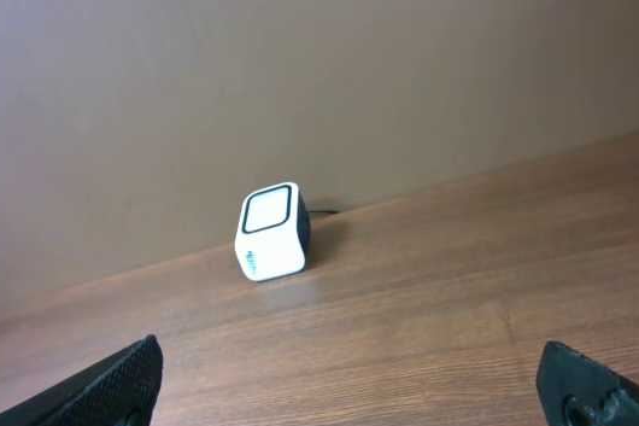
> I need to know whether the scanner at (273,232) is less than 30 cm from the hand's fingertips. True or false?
false
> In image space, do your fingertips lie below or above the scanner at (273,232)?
below
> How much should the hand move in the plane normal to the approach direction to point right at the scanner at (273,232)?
left: 10.1 cm / down: 15.7 cm
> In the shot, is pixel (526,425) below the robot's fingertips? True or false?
true
